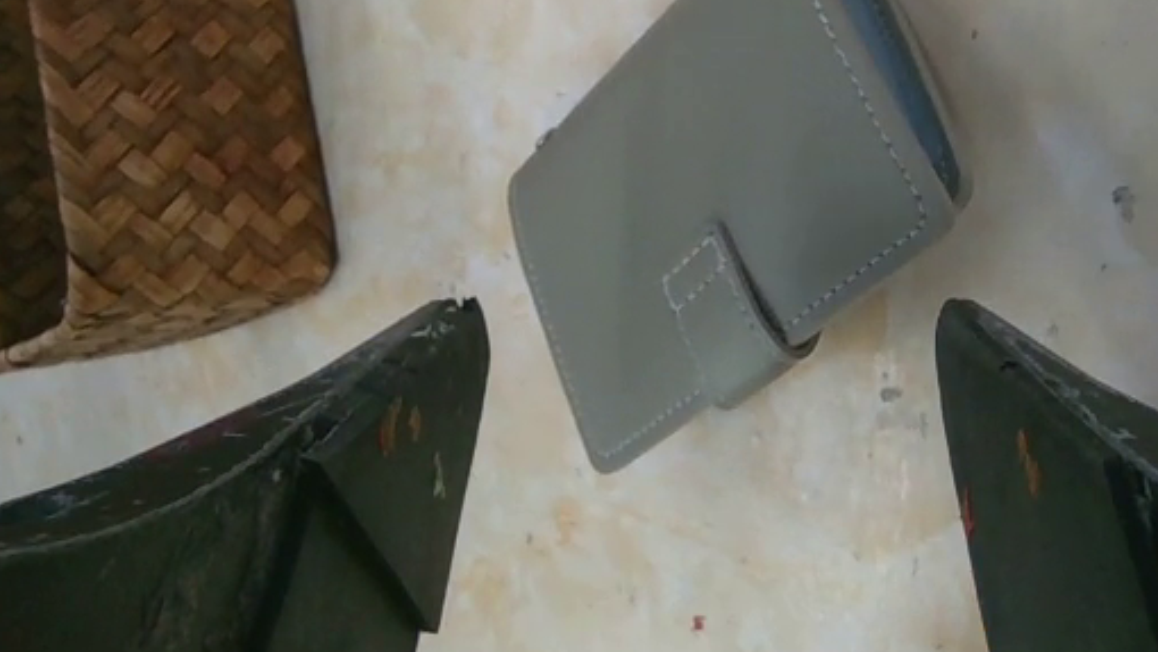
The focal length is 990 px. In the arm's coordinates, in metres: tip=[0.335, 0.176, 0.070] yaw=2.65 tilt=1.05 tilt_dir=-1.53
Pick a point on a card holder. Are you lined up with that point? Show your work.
Card holder: pixel (745, 178)
Spot straight below the gripper: (802, 302)
Gap right in the image ~ -0.014 m
Gap up in the image ~ 0.021 m
Image right, in the arm's axes = (cos(yaw), sin(yaw)) = (cos(2.65), sin(2.65)) = (-0.882, 0.472)
Image up, in the arm's axes = (-sin(yaw), cos(yaw)) = (-0.472, -0.882)
Move = gap right * image right + gap up * image up = -0.014 * (-0.882, 0.472) + 0.021 * (-0.472, -0.882) = (0.002, -0.025) m
Target = tip + move = (0.335, 0.176) + (0.002, -0.025) = (0.337, 0.151) m
Length of the move = sqrt(0.002**2 + (-0.025)**2) = 0.025 m
Lined up (within 0.02 m)? 0.025 >= 0.02, so no
